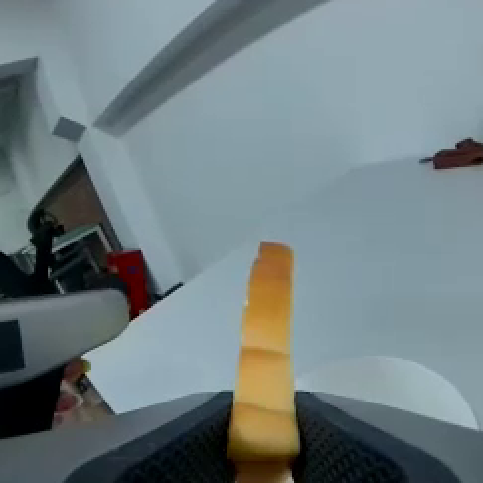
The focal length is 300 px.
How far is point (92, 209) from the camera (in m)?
2.822
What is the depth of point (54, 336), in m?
0.104
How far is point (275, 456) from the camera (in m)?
0.086
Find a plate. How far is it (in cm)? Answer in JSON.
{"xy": [402, 380], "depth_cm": 20.6}
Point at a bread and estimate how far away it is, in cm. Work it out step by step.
Pixel: (269, 342)
Edges: (235, 382), (293, 382)
Size in the image = 293 - 235 = 58 px
Actual size ~ 2.1 cm
Distance from the camera = focal length * actual size / size in the image = 300 * 2.1 / 58 = 10.9 cm
